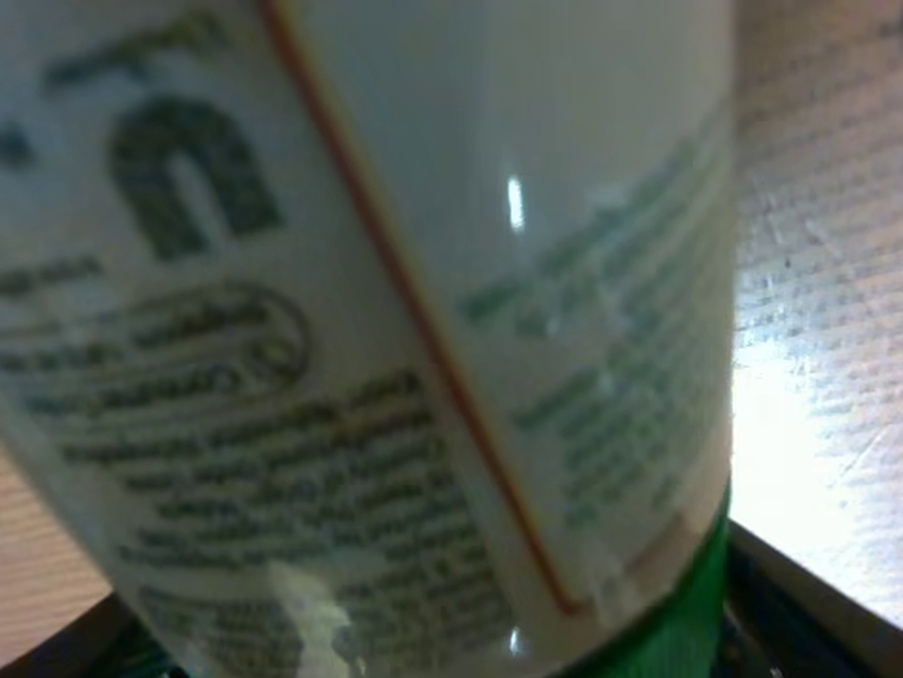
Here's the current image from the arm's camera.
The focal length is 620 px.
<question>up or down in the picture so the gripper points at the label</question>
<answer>Up</answer>
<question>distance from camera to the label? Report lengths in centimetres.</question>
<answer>4.8 centimetres</answer>
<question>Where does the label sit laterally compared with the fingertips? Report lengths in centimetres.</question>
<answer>1.1 centimetres left</answer>
